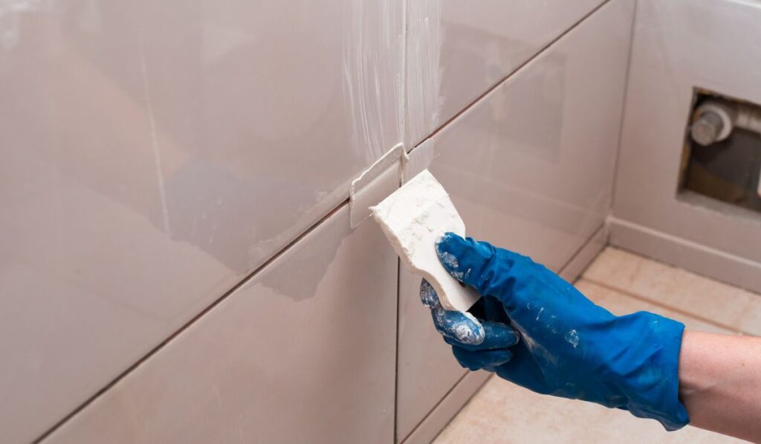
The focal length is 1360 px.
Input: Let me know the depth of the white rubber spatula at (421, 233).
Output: 101.5 centimeters
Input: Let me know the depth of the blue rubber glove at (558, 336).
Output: 100.9 centimeters
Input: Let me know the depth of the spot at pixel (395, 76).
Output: 100.4 centimeters
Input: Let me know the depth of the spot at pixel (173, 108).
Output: 82.9 centimeters
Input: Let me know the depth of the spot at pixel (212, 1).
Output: 82.8 centimeters
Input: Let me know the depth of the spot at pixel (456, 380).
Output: 129.2 centimeters
